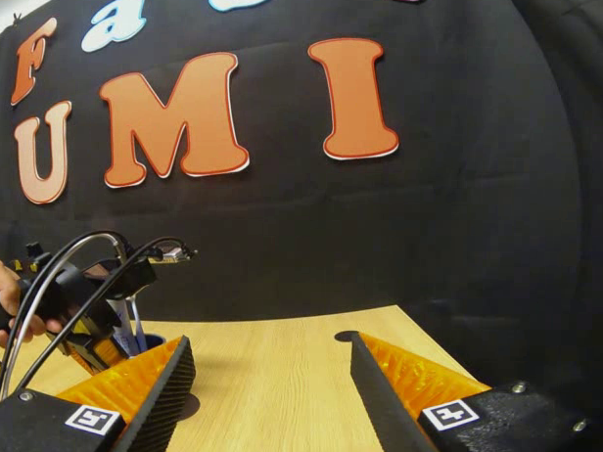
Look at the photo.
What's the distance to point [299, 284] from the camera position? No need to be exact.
The z-distance from the camera to point [299, 284] is 27 in.

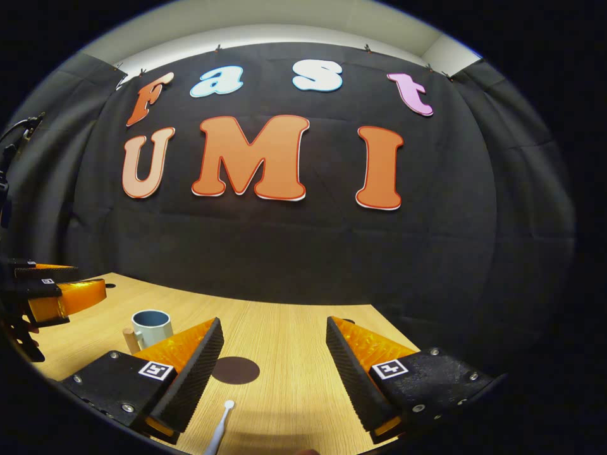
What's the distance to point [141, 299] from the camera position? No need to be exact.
The z-distance from the camera to point [141, 299] is 17 in.

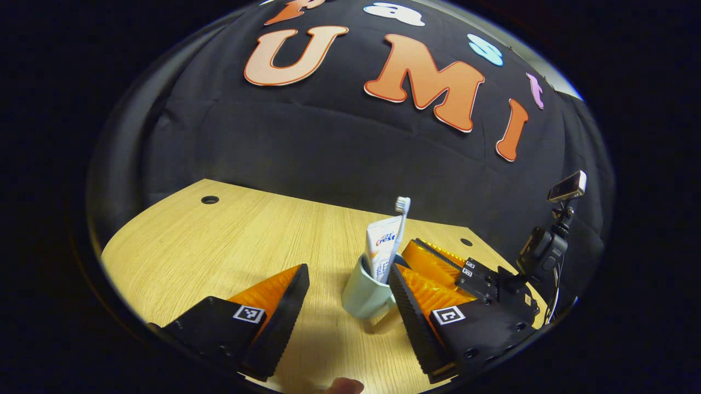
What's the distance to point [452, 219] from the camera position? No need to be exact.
The z-distance from the camera to point [452, 219] is 25 in.

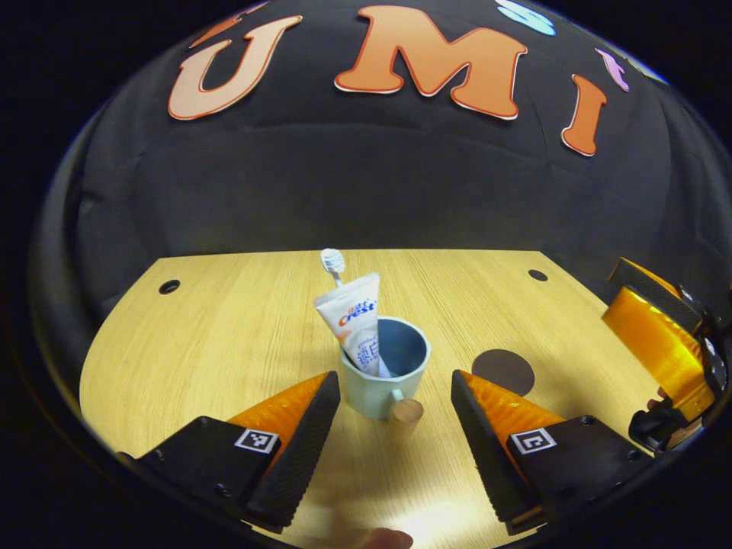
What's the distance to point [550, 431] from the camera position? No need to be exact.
The z-distance from the camera to point [550, 431] is 2 in.

